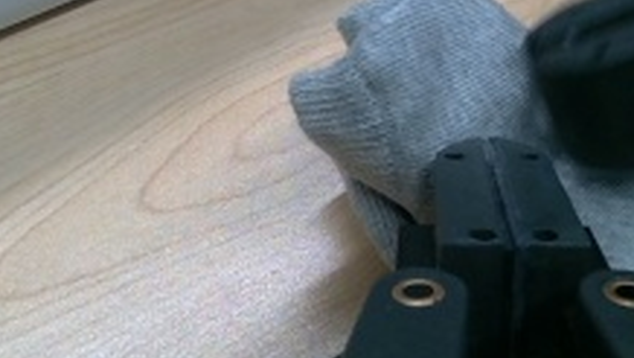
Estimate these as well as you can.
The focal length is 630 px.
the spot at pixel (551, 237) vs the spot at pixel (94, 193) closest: The spot at pixel (551, 237)
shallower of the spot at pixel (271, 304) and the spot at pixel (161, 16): The spot at pixel (271, 304)
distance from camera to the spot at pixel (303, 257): 124 millimetres
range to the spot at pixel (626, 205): 92 millimetres
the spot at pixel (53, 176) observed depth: 136 millimetres
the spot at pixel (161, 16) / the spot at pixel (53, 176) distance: 52 millimetres
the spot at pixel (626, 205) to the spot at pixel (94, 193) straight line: 100 millimetres
